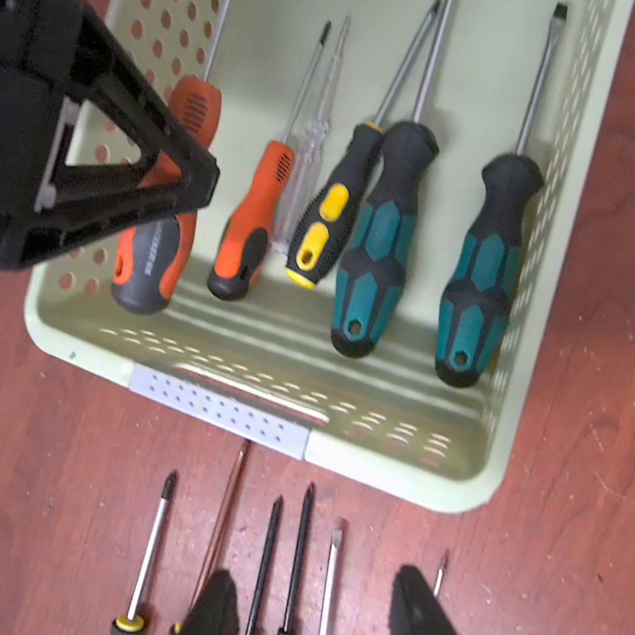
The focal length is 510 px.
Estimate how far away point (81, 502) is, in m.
0.309
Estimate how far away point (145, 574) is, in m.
0.283
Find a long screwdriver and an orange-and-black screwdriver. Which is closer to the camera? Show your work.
Long screwdriver: pixel (375, 259), depth ≈ 23.8 cm
Orange-and-black screwdriver: pixel (248, 227), depth ≈ 27.0 cm
Depths: 23.8 < 27.0
Closer: long screwdriver
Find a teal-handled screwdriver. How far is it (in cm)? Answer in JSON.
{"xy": [476, 297], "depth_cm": 22.2}
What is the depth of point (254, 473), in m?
0.277
